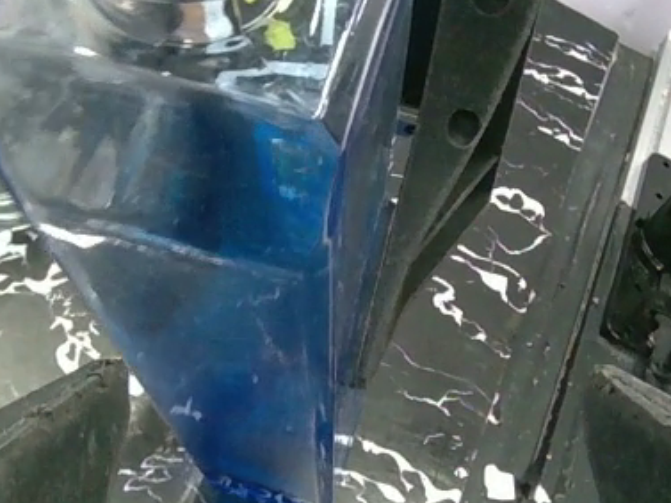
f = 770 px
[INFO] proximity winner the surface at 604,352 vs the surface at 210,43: the surface at 210,43
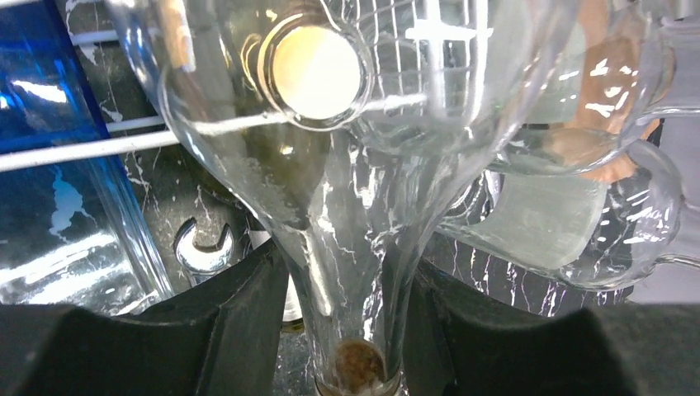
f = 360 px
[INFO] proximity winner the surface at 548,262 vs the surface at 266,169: the surface at 266,169
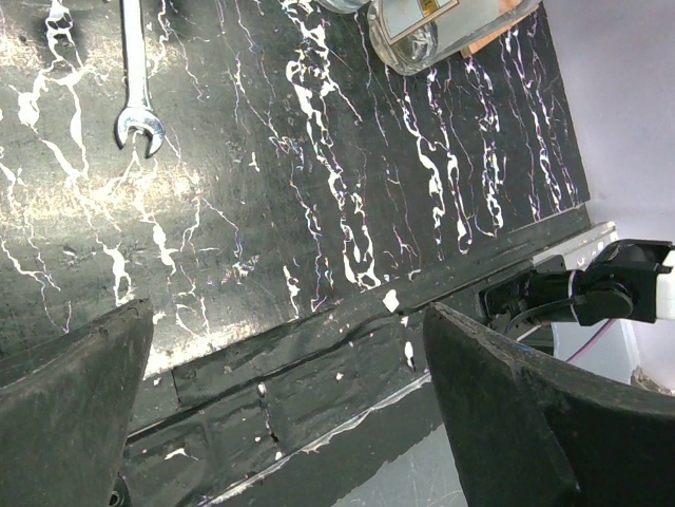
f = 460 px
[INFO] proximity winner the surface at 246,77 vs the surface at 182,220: the surface at 182,220
